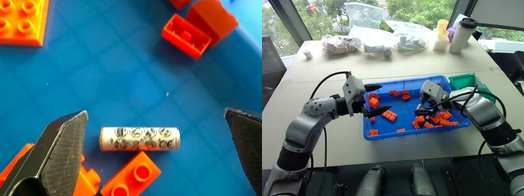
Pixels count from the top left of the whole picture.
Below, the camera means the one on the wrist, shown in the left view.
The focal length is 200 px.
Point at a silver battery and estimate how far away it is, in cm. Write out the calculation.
Position in the image: (140, 139)
Endpoints: (99, 139), (180, 139)
Size in pixels = 180 − 99 = 81 px
Actual size ≈ 4.7 cm
Depth = focal length × actual size ÷ size in pixels = 200 × 4.7 ÷ 81 = 11.6 cm
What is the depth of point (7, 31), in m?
0.130
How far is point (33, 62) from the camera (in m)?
0.135
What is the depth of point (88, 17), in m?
0.147
